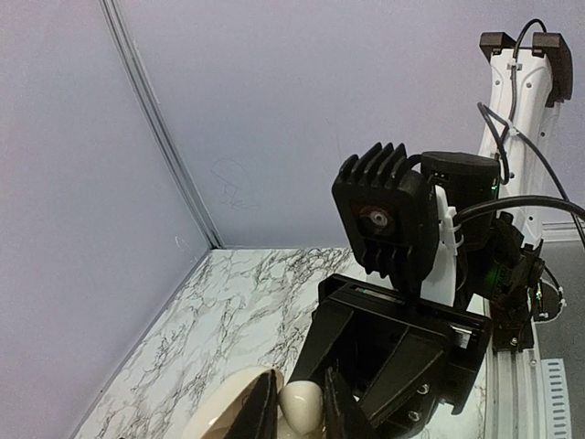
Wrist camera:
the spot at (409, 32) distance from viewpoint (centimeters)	45
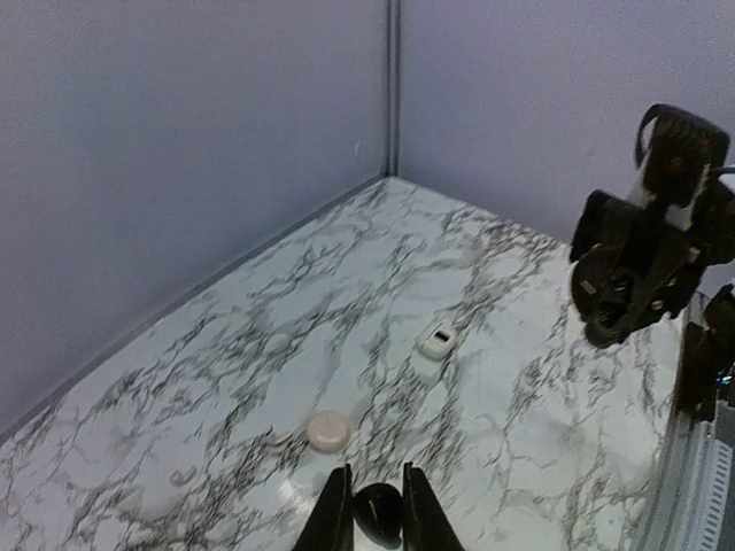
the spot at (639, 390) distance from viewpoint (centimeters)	44
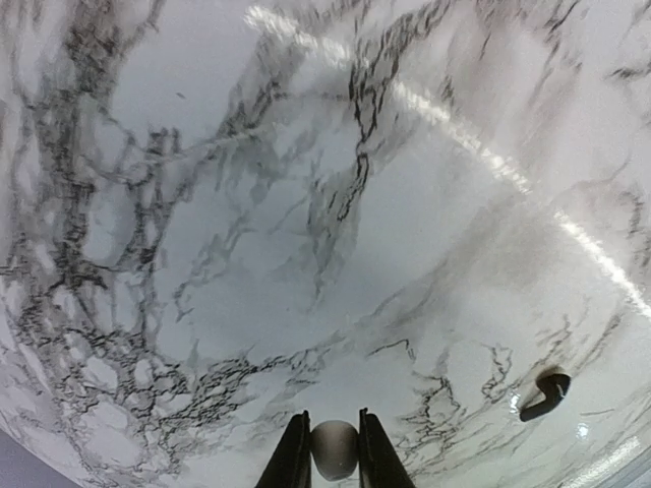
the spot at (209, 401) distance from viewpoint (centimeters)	14
